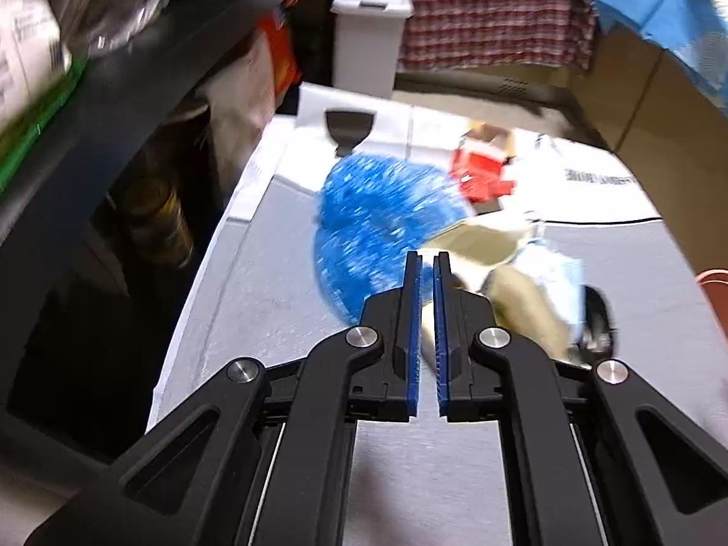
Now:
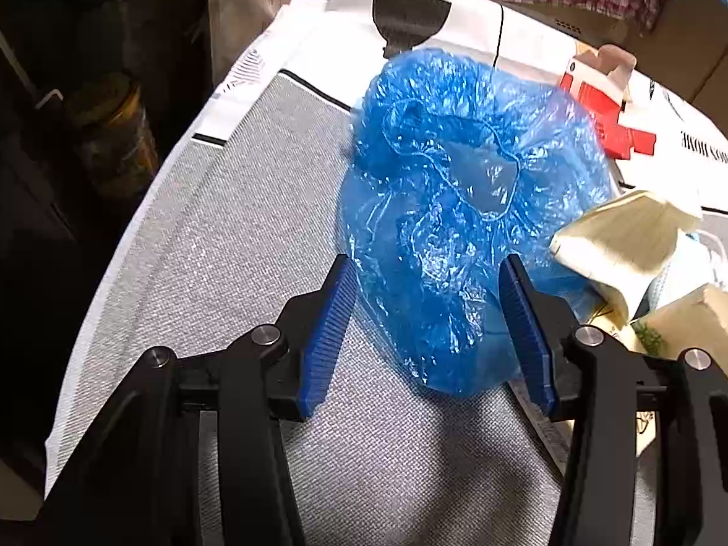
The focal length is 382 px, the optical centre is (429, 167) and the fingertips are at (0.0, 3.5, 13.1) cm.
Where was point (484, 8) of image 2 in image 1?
[398, 112]
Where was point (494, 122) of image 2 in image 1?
[395, 193]
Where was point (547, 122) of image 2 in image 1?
[425, 188]
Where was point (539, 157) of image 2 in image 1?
[419, 209]
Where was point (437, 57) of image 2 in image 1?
[362, 158]
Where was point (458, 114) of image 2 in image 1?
[374, 191]
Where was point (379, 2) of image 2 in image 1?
[329, 119]
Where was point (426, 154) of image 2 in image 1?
[357, 215]
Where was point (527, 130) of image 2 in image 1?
[413, 194]
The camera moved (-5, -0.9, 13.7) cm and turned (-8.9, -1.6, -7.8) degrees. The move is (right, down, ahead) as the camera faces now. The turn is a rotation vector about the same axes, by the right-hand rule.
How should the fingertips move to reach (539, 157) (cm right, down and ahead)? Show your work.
In image 1: (419, 209)
Lens distortion: small
With the camera's turn undone = (419, 209) rotated by (8.9, 1.6, 7.8) degrees = (428, 149)
Parallax in x = 428 - 539 = -111 px
Pixels from centre = 428 - 429 = -1 px
Depth = (focal length * move right - pixels from centre * move ahead) / parallax = (382 * (-5) - (-1) * 13.7) / (-111) = (-1910 - (-13.7)) / (-111) = -1896.3 / (-111) = 17.1 cm
Right of the camera ~ 5.1 cm
Down from the camera ~ -0.5 cm
From the fingertips = (right, down, depth) - fingertips = (5.1, -0.5, 17.1) - (0.0, 3.5, 13.1) = (5.1, -4.0, 4.0) cm
Between the fingers? no
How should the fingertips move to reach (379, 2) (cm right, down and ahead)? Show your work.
In image 1: (329, 119)
Lens distortion: too large to triangulate
Estimated depth ~ 25.5 cm
Right of the camera ~ -3.6 cm
Down from the camera ~ -11.8 cm
From the fingertips = (right, down, depth) - fingertips = (-3.6, -11.8, 25.5) - (0.0, 3.5, 13.1) = (-3.6, -15.3, 12.4) cm
Between the fingers? no
